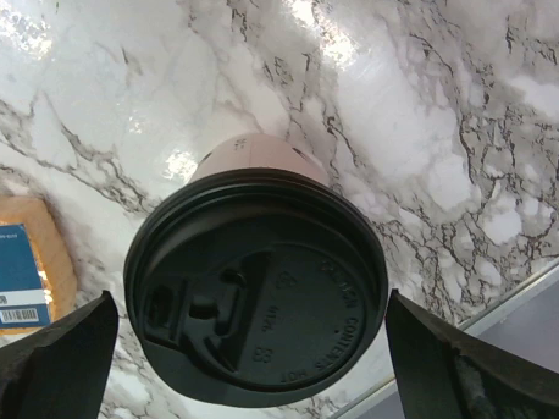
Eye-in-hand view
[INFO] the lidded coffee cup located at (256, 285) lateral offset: Right 0.2 cm.
